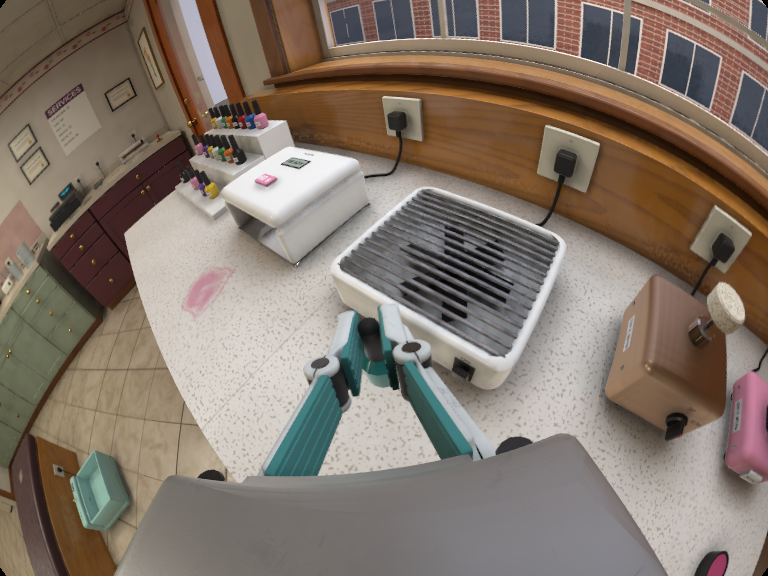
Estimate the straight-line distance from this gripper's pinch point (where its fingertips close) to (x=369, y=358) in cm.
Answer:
2.4

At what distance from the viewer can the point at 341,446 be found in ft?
0.81

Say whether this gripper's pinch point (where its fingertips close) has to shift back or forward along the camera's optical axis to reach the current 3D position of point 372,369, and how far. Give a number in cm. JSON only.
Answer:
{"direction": "forward", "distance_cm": 1.9}

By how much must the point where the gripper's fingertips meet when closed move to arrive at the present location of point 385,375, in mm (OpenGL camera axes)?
(9, -31, -20)

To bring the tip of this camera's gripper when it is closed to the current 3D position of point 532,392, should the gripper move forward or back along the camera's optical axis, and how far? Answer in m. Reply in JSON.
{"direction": "forward", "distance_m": 0.081}

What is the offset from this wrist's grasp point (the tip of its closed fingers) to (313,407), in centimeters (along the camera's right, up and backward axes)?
(-1.9, -1.6, 7.1)

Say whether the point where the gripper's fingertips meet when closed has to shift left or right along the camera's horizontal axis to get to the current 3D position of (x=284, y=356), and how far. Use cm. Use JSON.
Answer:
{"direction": "left", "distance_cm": 10.9}

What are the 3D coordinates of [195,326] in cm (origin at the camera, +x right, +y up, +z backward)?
(-28.2, -5.8, -36.2)

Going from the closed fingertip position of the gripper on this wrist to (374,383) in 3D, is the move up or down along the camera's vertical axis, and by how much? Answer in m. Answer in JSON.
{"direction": "down", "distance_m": 0.042}

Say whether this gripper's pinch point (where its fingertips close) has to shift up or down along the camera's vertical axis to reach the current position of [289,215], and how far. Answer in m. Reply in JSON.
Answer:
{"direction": "up", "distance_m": 0.123}

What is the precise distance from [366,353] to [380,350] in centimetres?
1.2

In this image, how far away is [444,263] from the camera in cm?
29.2

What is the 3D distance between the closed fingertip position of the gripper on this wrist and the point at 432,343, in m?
0.10

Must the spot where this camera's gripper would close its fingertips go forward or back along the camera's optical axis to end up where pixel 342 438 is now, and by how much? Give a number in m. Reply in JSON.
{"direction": "forward", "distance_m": 0.081}

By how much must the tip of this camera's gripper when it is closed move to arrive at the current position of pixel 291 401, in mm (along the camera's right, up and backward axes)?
(-92, -93, -111)

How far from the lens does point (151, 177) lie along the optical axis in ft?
5.34

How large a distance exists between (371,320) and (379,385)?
6.9 cm

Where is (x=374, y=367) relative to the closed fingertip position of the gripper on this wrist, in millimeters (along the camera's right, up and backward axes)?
(1, -25, -18)

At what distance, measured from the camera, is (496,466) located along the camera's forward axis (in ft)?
0.14
